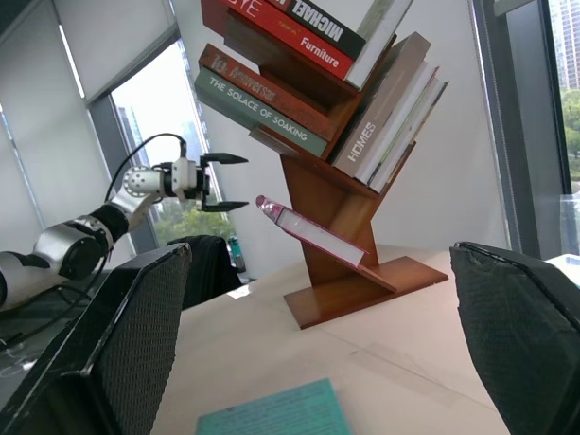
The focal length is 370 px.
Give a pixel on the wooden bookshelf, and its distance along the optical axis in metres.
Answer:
(352,226), 0.642 metres

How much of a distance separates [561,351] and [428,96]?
1.863ft

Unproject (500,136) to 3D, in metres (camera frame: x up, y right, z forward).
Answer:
(0.184, 0.483, 0.850)

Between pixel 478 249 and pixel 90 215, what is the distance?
612mm

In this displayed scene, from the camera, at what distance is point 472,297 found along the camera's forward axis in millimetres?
91

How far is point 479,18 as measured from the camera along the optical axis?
2.713ft

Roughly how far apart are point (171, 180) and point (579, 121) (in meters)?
0.955

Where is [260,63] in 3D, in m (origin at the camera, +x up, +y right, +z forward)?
(0.253, -0.048, 0.610)

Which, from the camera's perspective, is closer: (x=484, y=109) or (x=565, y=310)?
(x=565, y=310)

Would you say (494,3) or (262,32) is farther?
(494,3)

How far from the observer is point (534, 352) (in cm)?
6.7

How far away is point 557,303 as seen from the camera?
0.067 m

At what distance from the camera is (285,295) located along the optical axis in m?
0.752

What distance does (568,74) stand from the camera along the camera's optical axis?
2.899 feet

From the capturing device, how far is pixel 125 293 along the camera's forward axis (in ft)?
0.228

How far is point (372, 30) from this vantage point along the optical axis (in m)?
0.517

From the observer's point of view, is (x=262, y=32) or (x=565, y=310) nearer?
(x=565, y=310)

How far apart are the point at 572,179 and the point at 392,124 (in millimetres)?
655
